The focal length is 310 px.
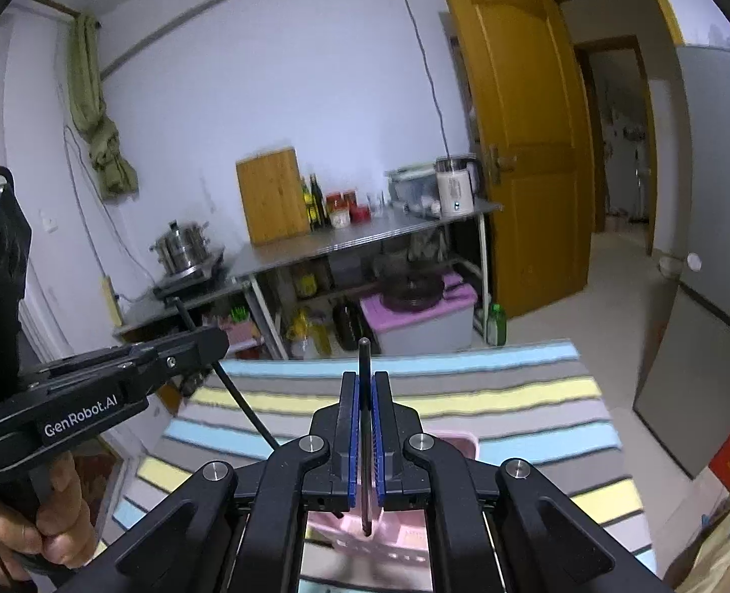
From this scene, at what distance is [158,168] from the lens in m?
1.264

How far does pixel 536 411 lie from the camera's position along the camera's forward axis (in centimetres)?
37.0

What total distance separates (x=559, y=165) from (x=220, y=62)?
1.873 m

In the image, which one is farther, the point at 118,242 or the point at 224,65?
the point at 118,242

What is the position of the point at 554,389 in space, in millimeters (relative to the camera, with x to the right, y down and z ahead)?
(292, 140, 397)

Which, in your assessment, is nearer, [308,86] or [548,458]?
[548,458]

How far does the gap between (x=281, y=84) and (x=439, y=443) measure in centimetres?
167.6

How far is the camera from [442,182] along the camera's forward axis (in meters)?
1.207

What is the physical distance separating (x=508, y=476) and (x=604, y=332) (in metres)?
1.867

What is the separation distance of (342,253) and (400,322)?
1.517 ft

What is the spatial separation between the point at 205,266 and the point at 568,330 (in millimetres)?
1875

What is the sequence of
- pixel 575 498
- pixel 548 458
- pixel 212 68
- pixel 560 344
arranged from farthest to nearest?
pixel 212 68 > pixel 560 344 > pixel 548 458 > pixel 575 498

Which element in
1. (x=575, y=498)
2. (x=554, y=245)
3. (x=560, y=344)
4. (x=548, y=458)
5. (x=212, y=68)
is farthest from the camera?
(x=554, y=245)

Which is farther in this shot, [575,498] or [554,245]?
[554,245]

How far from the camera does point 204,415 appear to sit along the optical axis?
49.8 centimetres

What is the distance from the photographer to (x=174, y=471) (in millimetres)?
379

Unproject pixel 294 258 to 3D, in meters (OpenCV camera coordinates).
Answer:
(-0.273, -0.148, 1.169)

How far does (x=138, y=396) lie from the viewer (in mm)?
80

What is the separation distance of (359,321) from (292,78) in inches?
53.90

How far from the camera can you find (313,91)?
1299 mm

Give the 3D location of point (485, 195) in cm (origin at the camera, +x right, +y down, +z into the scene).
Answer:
(57.5, -48.1, 134.4)

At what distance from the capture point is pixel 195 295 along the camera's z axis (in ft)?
3.743

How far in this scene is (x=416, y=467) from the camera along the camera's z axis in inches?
2.79
